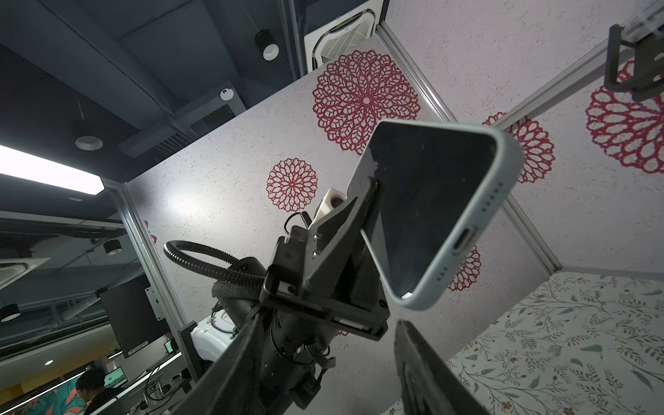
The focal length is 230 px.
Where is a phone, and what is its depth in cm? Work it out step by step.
Location: (446, 170)
Edges: (375, 262), (465, 125)
Size in the image = sqrt((465 - 375)^2 + (262 - 125)^2) = 164 px
Actual size ≈ 7.4 cm
Depth = focal length * actual size / size in the image = 230 * 7.4 / 164 = 10.4 cm
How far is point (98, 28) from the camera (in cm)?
194.1
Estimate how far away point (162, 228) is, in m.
0.740
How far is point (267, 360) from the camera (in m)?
0.200
